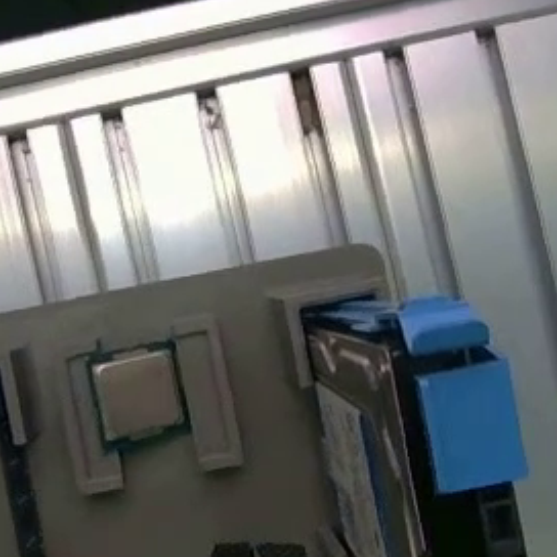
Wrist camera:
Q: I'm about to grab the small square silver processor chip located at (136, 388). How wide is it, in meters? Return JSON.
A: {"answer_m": 0.031}
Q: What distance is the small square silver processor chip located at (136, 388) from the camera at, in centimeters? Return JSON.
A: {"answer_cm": 31.6}
